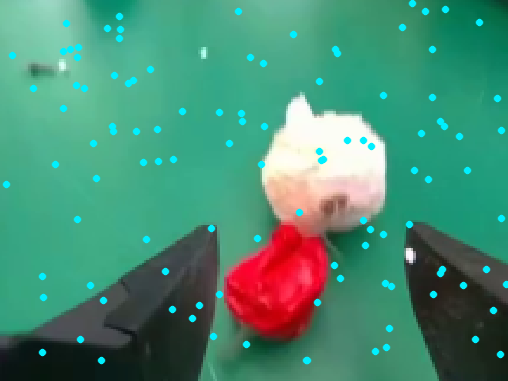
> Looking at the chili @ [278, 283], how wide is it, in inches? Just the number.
1.0
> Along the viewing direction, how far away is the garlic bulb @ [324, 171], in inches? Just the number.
5.6
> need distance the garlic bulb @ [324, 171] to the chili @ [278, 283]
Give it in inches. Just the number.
1.5
